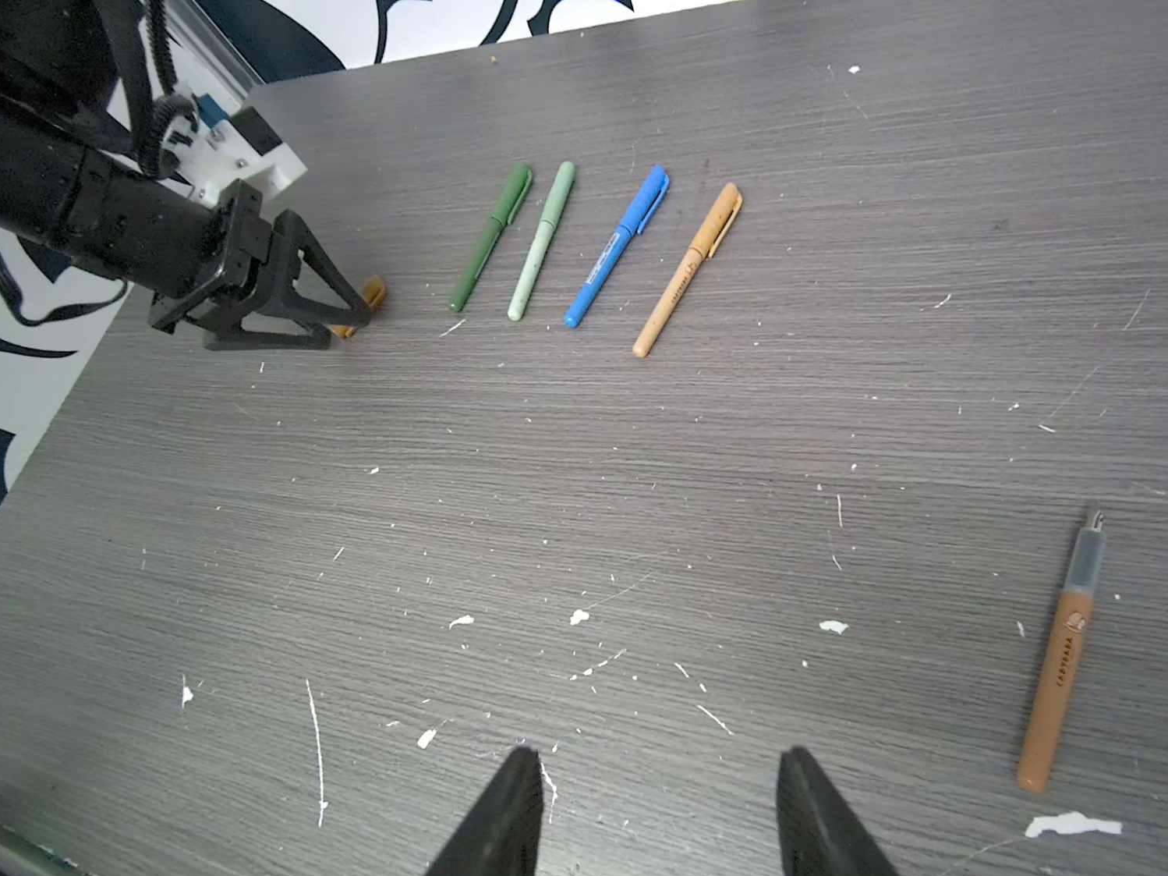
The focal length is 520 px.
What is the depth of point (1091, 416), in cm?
26.5
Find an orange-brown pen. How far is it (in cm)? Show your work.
Pixel: (1077, 602)
Edge pixels: (1029, 789), (1100, 511)
Span in the image = sqrt((1100 - 1029)^2 + (789 - 511)^2) = 287 px
Physical span: about 12.0 cm
Distance from the camera = focal length * physical span / span in the image = 520 * 12.0 / 287 = 21.7 cm
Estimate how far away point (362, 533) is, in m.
0.359
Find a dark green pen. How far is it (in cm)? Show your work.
Pixel: (520, 177)
Edge pixels: (455, 311), (528, 165)
Span in the image = sqrt((528 - 455)^2 + (311 - 165)^2) = 163 px
Physical span: about 13.6 cm
Distance from the camera = focal length * physical span / span in the image = 520 * 13.6 / 163 = 43.4 cm
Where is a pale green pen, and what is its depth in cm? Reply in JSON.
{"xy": [567, 167], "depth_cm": 42.4}
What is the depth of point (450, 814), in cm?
27.6
